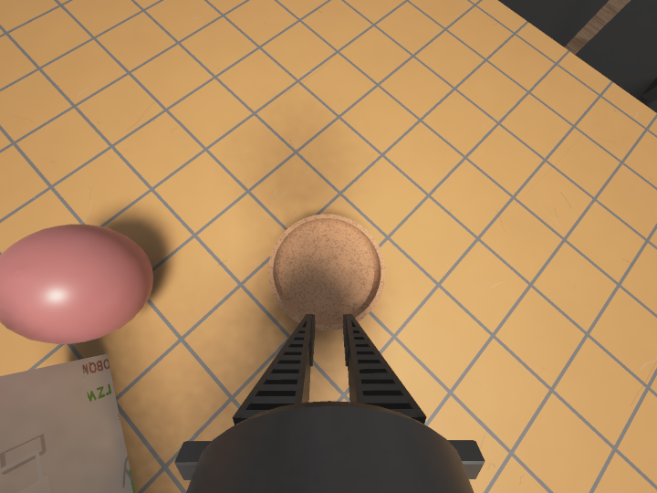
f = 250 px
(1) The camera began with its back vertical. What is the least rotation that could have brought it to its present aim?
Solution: about 75°
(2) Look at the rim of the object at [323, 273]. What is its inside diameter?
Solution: about 8cm
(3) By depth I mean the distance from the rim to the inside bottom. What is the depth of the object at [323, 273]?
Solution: about 1cm
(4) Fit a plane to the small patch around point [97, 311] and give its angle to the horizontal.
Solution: about 63°
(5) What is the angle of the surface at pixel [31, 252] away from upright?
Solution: about 70°
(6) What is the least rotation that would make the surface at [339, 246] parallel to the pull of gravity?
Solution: about 90°
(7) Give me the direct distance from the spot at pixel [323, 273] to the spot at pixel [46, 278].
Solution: about 14cm
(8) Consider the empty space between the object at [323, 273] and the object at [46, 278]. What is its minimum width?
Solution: about 7cm
